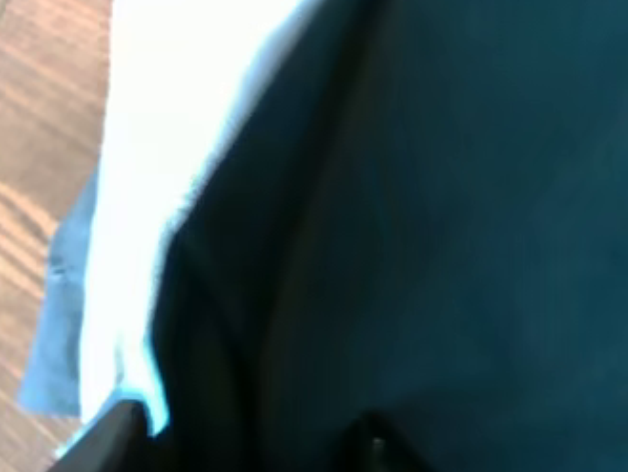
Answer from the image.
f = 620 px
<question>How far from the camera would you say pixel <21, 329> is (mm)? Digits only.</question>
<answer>274</answer>
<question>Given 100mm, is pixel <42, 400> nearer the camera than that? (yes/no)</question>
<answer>no</answer>
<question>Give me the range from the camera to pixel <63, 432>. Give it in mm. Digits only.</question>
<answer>270</answer>
